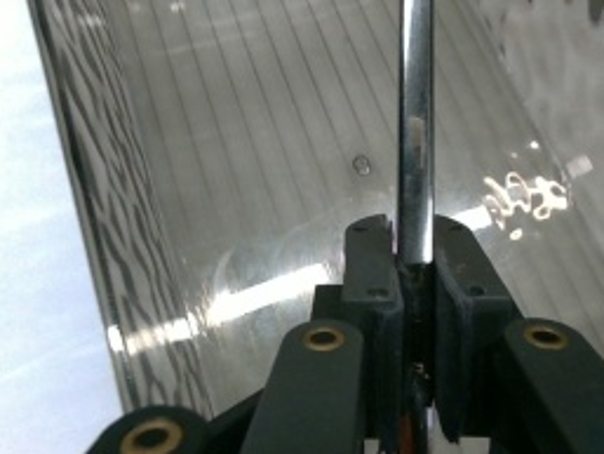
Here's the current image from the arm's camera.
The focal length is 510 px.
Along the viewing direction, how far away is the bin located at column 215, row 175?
Approx. 0.192 m.
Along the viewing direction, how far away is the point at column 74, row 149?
Approx. 0.113 m.
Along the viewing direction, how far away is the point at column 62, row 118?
Approx. 0.113 m.
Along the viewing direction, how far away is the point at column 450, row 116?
Approx. 0.198 m.
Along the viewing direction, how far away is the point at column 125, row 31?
Approx. 0.213 m.
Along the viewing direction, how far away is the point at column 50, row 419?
Approx. 0.168 m.
